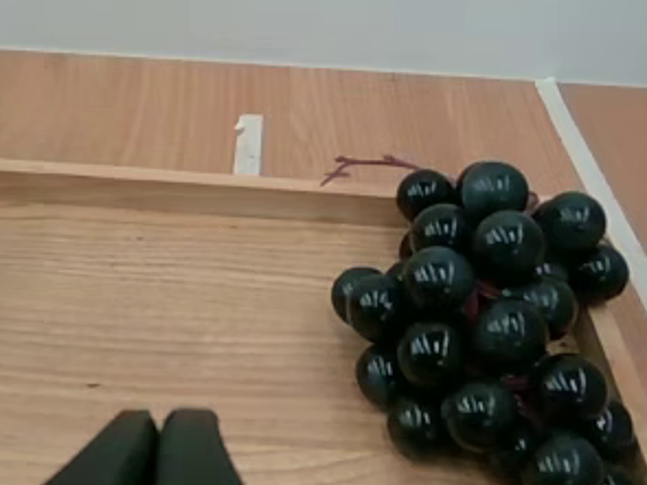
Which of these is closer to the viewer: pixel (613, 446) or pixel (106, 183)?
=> pixel (613, 446)
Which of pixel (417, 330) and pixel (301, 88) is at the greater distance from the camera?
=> pixel (301, 88)
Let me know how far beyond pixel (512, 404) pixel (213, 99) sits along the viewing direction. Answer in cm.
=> 20.1
